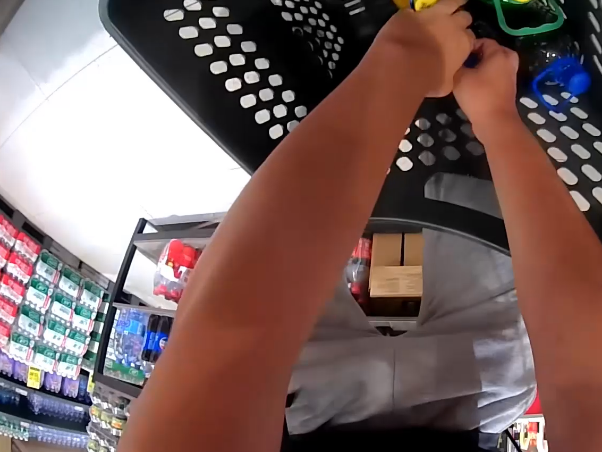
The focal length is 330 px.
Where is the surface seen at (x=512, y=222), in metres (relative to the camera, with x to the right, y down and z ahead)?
(0.161, -0.007, 0.214)

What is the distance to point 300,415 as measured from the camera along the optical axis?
364 mm

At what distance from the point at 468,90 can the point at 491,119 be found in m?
0.042

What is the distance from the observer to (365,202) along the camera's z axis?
171mm

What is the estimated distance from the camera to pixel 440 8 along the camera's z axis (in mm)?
234

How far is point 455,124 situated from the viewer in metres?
0.364

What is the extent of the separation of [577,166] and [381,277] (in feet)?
2.525

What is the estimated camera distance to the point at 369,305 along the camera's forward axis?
1041 millimetres

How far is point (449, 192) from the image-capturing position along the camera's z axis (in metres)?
0.453

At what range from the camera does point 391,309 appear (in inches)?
41.07

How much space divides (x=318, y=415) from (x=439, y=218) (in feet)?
0.923

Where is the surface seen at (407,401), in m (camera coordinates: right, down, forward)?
(0.108, 0.189, 0.301)

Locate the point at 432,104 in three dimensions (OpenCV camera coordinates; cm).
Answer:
(17.9, -18.2, 42.3)

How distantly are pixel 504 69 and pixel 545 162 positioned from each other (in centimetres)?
11.3

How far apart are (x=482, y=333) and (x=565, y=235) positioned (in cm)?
18.1

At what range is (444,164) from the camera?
34.6 centimetres

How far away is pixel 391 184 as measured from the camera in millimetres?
382
